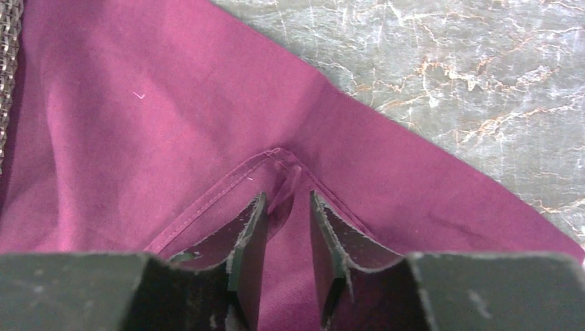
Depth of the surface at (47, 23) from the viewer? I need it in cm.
15.8
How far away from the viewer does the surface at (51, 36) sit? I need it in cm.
15.9
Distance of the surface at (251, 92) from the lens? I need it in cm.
17.1
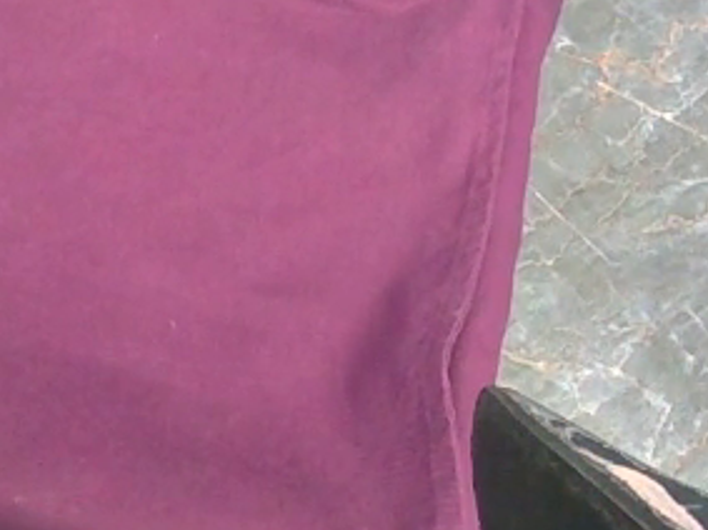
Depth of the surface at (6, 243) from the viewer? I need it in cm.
32.0
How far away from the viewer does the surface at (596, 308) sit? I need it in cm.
46.0
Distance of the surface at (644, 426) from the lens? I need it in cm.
44.3
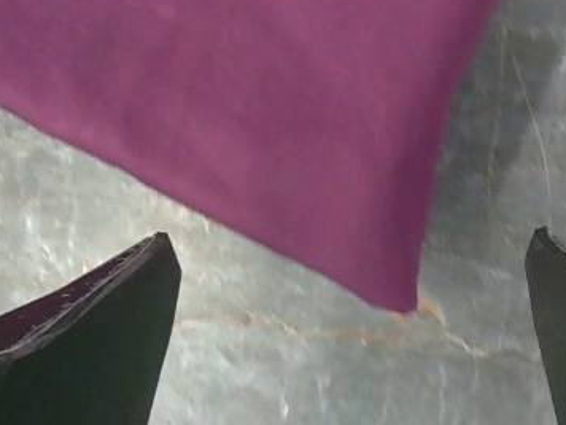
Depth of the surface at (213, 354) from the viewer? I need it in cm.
29.4
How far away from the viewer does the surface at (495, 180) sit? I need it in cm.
27.2
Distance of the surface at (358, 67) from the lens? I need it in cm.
21.5
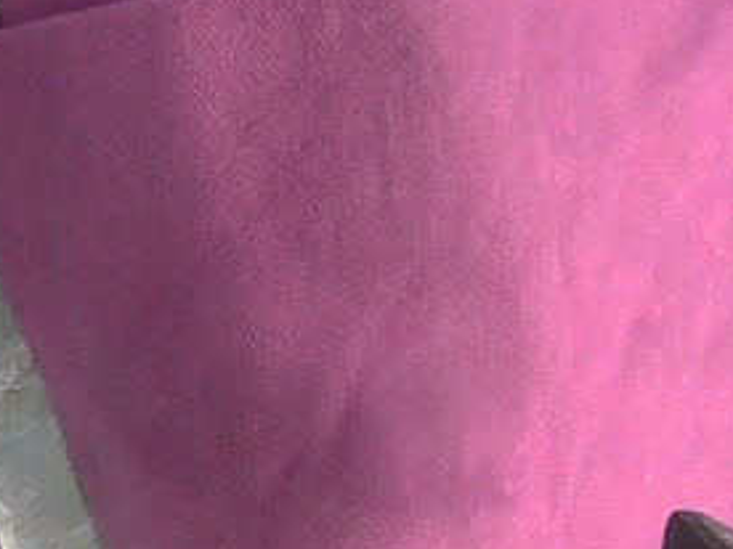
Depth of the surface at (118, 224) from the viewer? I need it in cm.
14.4
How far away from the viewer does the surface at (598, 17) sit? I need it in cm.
17.9
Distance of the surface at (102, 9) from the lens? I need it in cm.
13.2
